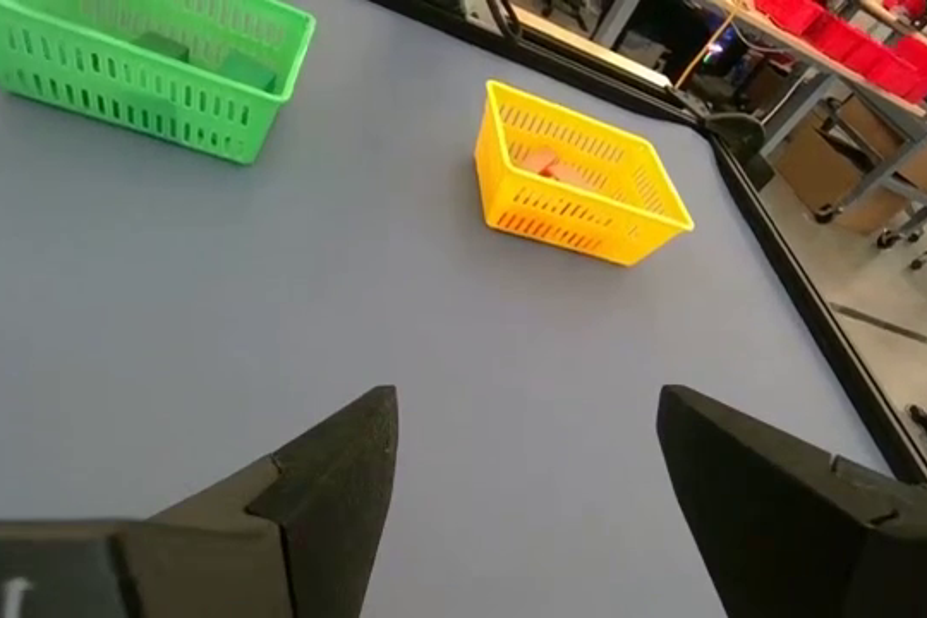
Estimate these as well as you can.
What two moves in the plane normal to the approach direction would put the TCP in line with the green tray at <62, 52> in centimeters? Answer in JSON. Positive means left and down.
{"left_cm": 21, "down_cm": -8}
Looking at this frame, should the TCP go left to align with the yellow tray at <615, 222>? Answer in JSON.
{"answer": false}
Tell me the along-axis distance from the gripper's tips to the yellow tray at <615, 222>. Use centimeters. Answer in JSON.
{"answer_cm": 28}
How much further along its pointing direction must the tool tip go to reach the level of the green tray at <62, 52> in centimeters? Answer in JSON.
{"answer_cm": 19}
